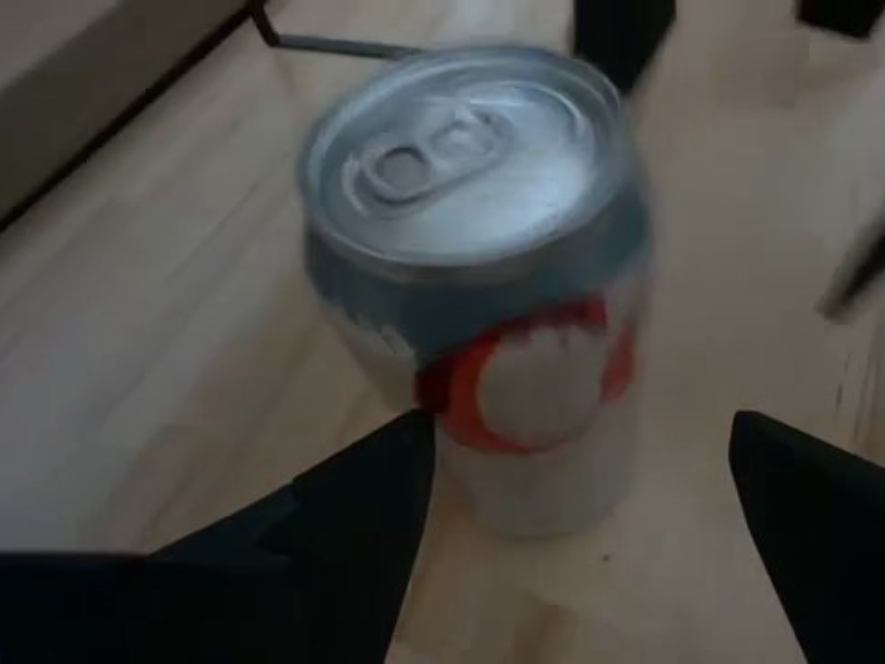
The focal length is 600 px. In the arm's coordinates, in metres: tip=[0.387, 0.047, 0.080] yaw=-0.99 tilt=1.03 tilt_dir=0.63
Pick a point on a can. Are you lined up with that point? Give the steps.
Can: at (483, 277)
Where the gripper would land if lowered straight down: (592, 578)
Error right in the picture ≈ -0.015 m
Error up in the picture ≈ 0.010 m
Picture right, in the arm's axes = (cos(yaw), sin(yaw)) = (cos(-0.99), sin(-0.99)) = (0.549, -0.836)
Picture up, in the arm's axes = (-sin(yaw), cos(yaw)) = (0.836, 0.549)
Move = error right · picture right + error up · picture up = -0.015 · (0.549, -0.836) + 0.010 · (0.836, 0.549) = (0.000, 0.018) m
Target = tip + move = (0.387, 0.047) + (0.000, 0.018) = (0.387, 0.065) m
Length of the move = √(0.000² + 0.018²) = 0.018 m
Lined up (within 0.02 m)? 0.018 < 0.02, so yes
